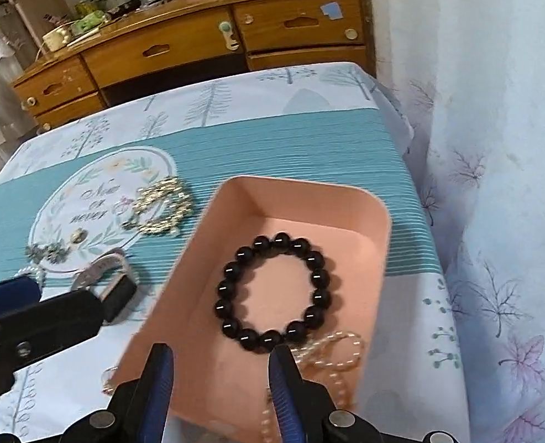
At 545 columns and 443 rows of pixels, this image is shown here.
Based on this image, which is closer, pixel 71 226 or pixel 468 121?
pixel 71 226

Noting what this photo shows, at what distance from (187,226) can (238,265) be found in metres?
0.08

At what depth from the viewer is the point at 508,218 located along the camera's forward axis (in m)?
0.28

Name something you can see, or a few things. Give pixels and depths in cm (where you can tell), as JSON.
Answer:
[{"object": "wooden dresser", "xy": [205, 42], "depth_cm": 85.8}, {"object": "pink tray", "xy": [316, 189], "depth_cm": 24.7}, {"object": "black bead bracelet", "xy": [255, 338]}, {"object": "pearl strand", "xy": [338, 352]}, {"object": "curtain", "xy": [537, 170]}]

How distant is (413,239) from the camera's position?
9.95 inches

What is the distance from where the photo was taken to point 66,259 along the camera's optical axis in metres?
0.30

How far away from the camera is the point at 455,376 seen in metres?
0.18

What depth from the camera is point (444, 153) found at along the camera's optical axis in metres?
0.48

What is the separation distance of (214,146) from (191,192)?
0.246 feet

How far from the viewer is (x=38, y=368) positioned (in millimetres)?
221

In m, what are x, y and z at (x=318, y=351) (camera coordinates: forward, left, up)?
(0.201, -0.031, -0.080)

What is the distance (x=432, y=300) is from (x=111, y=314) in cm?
24.4

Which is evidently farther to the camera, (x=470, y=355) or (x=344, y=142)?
(x=470, y=355)

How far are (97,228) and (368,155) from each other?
29.0cm

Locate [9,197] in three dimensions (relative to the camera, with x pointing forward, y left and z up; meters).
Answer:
(0.429, 0.419, 0.056)

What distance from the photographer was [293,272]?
0.25 meters

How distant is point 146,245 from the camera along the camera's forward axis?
0.29 m

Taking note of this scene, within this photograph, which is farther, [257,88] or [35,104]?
[35,104]
